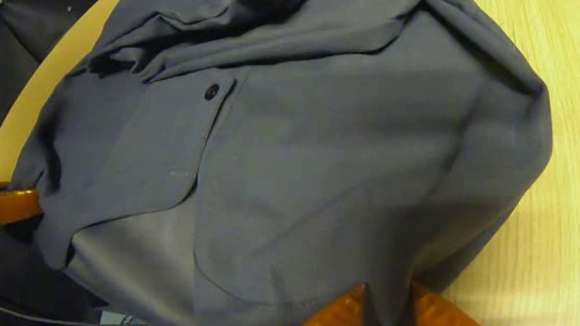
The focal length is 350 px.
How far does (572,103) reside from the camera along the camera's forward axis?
146 mm

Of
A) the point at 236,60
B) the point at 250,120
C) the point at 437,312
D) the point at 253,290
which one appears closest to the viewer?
the point at 437,312

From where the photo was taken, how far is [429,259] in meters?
0.14

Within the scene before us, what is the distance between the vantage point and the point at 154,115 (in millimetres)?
275

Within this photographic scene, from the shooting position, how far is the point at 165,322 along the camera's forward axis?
172 millimetres

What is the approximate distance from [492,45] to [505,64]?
17 mm

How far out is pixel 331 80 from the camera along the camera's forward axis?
217 millimetres

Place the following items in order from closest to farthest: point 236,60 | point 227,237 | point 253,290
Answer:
1. point 253,290
2. point 227,237
3. point 236,60

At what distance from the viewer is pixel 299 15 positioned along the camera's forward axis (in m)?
0.25

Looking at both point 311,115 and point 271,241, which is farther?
point 311,115

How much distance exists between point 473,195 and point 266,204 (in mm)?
109

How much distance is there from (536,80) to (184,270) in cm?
23.4

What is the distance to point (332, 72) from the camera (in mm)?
220

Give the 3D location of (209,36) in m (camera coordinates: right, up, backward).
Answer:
(-0.078, 0.125, -0.286)

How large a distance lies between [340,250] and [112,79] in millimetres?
334

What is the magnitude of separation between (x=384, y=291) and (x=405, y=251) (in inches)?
0.89

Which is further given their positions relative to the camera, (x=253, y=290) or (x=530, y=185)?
(x=253, y=290)

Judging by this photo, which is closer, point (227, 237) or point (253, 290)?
point (253, 290)

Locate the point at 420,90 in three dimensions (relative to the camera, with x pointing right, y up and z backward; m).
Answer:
(0.075, 0.049, -0.185)

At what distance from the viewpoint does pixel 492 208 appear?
13.5 centimetres

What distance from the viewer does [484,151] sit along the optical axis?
15.3 centimetres

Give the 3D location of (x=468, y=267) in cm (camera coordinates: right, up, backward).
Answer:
(7.6, -5.5, -13.1)

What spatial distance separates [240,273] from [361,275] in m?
0.06
